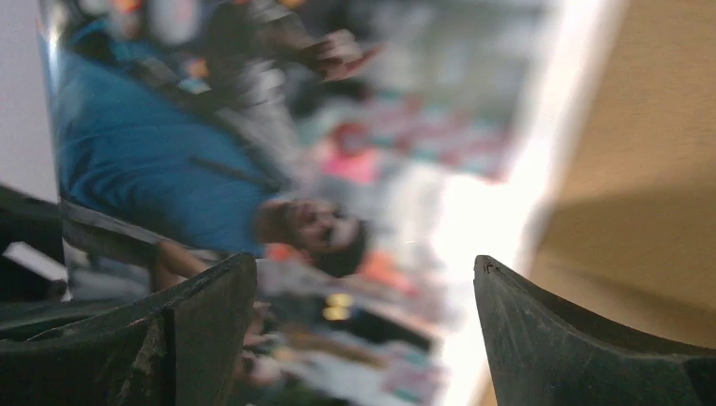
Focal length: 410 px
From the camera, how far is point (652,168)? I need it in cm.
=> ~12.0 centimeters.
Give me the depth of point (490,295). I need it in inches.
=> ~4.8 inches.
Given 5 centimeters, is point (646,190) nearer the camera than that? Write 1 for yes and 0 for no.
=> 0
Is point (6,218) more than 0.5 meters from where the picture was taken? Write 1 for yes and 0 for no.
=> 0
